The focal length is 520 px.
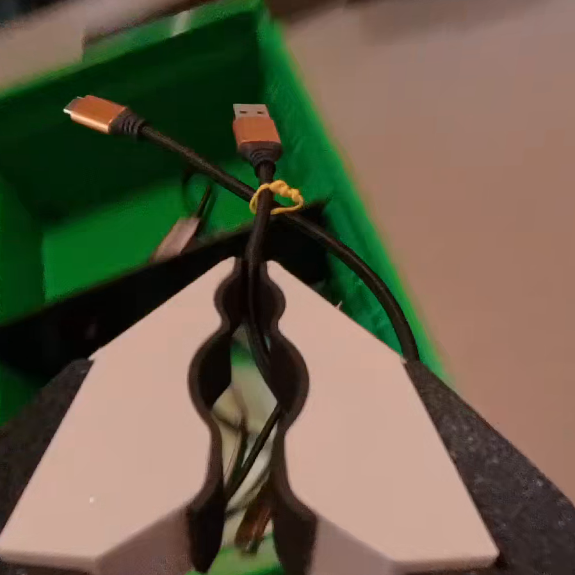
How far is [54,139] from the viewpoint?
0.336 m

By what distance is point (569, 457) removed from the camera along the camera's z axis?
0.256 metres

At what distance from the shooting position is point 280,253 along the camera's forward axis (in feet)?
0.939

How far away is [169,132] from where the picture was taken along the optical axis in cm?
35.8

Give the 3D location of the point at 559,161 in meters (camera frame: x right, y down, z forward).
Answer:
(0.170, -0.079, 0.351)

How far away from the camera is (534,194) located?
1.117 ft

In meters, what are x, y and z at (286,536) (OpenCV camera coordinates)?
(-0.001, 0.037, 0.073)

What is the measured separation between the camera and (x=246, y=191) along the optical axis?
0.158 metres

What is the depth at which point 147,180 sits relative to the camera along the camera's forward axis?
15.02 inches

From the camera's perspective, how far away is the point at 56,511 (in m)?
0.065

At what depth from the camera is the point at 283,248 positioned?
28.4cm
